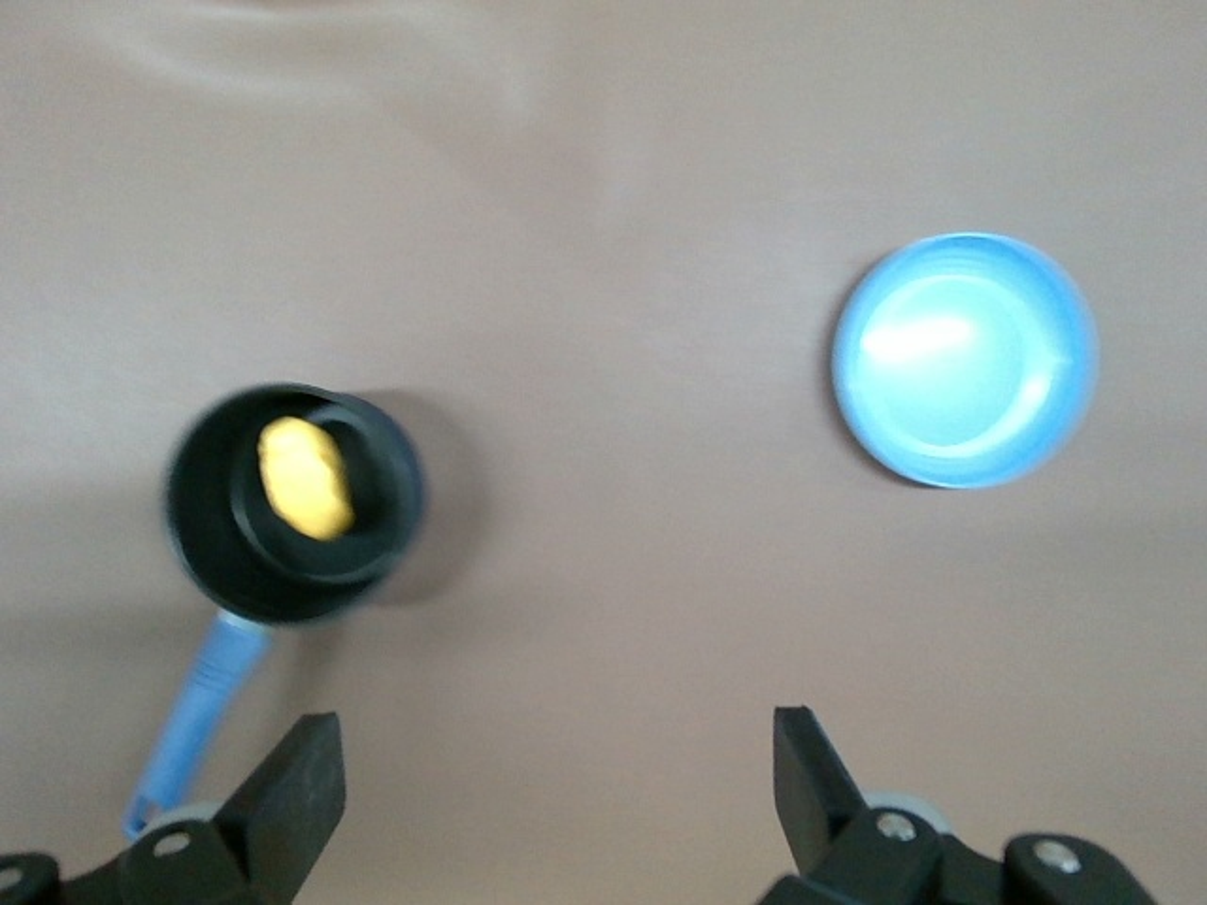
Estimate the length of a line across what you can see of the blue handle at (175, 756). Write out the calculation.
Physical size ~ 17.3 cm
Opposite edges: (133, 838), (247, 621)
Apparent size = sqrt((247 - 133)**2 + (838 - 621)**2) = 245 px
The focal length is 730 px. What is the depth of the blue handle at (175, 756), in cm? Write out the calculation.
Depth = focal length * physical size / apparent size = 730 * 17.3 / 245 = 51.5 cm
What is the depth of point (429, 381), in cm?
58.2
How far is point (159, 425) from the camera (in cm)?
58.0
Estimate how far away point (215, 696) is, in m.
0.51
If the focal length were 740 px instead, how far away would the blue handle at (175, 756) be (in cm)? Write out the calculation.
Depth = focal length * physical size / apparent size = 740 * 17.3 / 245 = 52.3 cm
